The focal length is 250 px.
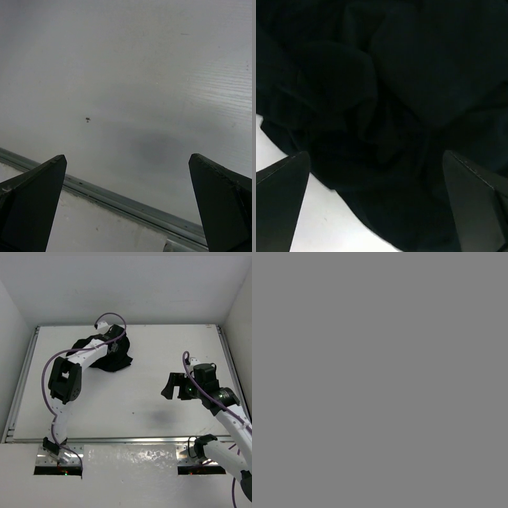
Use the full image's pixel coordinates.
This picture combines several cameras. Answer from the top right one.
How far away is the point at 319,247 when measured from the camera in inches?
9.35

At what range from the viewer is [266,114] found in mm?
217

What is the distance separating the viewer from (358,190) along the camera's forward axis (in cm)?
22.3

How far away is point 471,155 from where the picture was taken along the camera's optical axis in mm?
218

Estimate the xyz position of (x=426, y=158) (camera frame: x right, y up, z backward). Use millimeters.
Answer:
(40, -29, -225)

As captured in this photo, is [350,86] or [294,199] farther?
[350,86]

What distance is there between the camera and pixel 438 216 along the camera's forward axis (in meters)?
0.225

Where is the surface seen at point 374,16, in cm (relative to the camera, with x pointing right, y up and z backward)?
(-0.7, 9.4, -21.5)

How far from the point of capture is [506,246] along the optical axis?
0.074 metres

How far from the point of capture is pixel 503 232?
76 millimetres

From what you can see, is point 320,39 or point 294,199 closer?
point 294,199

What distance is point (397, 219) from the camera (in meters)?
0.224

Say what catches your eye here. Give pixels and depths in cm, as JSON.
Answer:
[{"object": "t-shirt", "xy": [421, 68], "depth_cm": 21.1}]

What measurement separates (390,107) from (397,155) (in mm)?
43

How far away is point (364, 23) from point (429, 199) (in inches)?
6.60

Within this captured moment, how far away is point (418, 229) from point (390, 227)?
0.026 meters

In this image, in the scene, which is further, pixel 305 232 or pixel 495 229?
pixel 305 232

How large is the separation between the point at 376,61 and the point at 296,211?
0.448 ft
